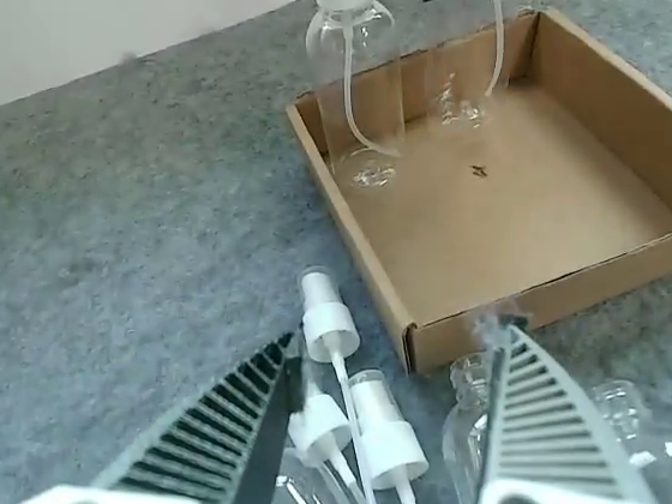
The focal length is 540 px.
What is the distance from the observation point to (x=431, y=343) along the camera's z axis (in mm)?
208

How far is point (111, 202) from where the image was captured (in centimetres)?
32.7

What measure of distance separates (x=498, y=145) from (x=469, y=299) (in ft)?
0.325

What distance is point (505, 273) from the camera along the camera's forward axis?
9.89 inches

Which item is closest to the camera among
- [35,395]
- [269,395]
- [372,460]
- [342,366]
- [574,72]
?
[269,395]

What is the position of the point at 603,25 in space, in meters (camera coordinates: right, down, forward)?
(0.167, -0.141, 0.347)

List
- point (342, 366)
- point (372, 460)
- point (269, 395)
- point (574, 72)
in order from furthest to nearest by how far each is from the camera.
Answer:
point (574, 72), point (342, 366), point (372, 460), point (269, 395)

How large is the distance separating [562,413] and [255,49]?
367 mm

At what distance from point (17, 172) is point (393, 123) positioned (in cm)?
25.6

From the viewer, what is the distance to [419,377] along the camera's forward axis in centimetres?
23.0

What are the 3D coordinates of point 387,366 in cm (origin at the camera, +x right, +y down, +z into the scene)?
(2.2, 5.0, 23.5)

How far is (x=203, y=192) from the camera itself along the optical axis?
31.9cm

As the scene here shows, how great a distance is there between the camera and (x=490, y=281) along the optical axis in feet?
0.820

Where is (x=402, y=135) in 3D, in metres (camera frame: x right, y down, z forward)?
(0.036, -0.064, 0.299)

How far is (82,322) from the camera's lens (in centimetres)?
27.6

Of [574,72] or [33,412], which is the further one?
[574,72]

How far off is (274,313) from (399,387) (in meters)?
0.070

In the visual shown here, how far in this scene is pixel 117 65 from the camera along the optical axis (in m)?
0.419

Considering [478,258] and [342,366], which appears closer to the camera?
[342,366]

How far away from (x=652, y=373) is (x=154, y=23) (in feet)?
1.288

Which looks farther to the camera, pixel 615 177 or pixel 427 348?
pixel 615 177

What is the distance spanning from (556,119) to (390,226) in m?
0.113

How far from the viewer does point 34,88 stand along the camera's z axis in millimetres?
413
